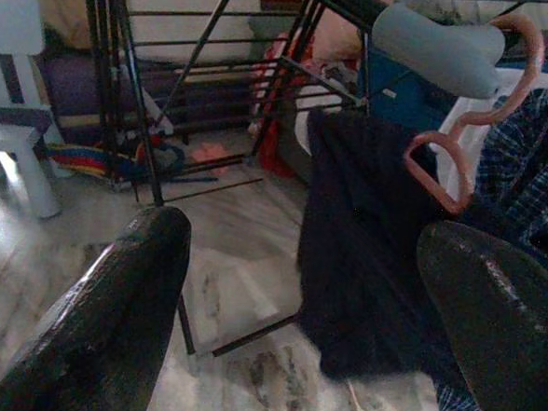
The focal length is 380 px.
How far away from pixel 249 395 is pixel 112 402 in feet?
2.939

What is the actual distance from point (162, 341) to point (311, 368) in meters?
0.932

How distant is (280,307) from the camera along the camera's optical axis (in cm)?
105.7

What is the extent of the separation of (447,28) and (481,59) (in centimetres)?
2.6

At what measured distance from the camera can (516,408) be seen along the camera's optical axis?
65 mm

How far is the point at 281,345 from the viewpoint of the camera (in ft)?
3.181

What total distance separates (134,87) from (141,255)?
0.716m

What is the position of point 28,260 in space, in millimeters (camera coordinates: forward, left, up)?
(1097, 705, -158)

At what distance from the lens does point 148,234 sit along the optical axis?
7.9cm

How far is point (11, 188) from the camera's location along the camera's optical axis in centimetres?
133.9

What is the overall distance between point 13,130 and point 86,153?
0.198 metres

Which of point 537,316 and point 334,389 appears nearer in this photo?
point 537,316

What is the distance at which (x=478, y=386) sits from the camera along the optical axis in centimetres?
7.4

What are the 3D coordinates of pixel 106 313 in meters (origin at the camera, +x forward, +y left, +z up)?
(0.061, 0.027, -0.017)

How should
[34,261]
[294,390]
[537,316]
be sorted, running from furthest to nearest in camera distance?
[34,261], [294,390], [537,316]

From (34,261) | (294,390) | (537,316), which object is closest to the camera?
(537,316)

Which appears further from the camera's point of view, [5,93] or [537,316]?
[5,93]

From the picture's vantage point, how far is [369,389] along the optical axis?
2.966 feet

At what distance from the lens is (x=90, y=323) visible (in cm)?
5.9

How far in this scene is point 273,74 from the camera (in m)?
1.266

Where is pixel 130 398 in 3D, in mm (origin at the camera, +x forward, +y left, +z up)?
(69, 26, -35)

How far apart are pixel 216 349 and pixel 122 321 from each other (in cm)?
90.6

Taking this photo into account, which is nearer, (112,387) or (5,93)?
(112,387)
